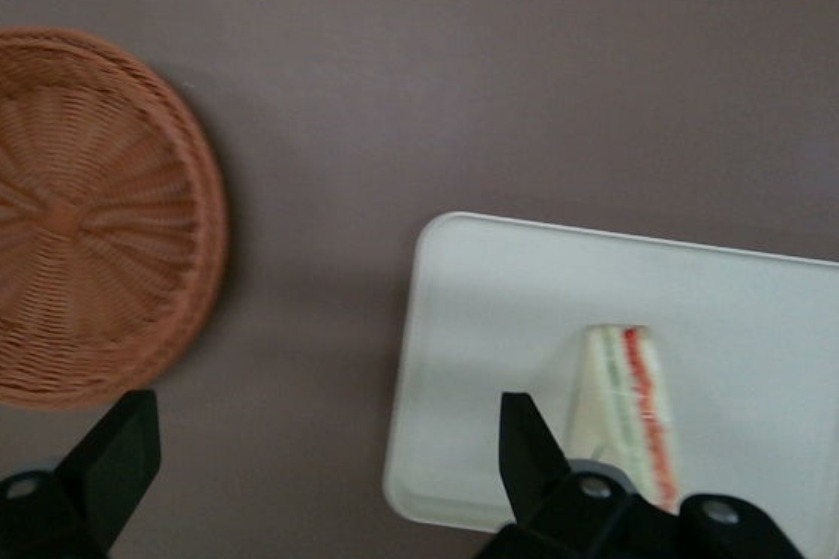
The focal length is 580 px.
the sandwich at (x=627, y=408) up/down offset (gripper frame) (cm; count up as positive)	-13.8
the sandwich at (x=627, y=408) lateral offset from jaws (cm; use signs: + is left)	-20.1
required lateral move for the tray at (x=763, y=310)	right
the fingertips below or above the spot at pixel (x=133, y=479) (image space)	above
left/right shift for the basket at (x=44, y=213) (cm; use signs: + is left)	+26.3
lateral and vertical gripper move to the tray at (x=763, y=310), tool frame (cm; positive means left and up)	(-32.9, -7.8)
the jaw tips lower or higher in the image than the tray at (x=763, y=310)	lower
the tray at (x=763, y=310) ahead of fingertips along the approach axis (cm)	29.6
